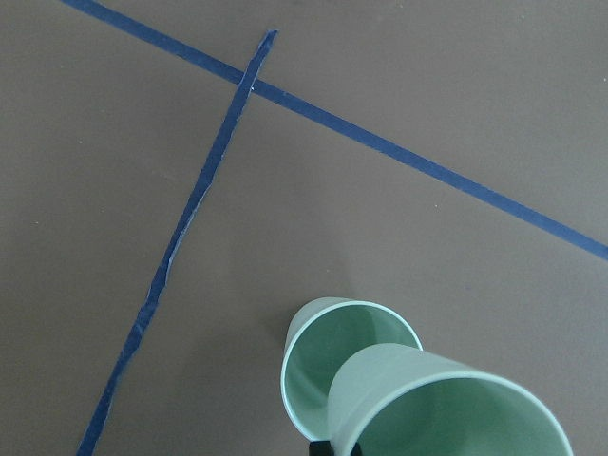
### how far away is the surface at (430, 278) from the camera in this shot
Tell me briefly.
Somewhere near 31.3 cm.

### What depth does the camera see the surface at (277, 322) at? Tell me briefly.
Estimated at 30.3 cm.

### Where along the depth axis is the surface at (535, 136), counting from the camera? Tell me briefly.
It's roughly 32.2 cm from the lens.

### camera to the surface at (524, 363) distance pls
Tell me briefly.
Around 32.1 cm.

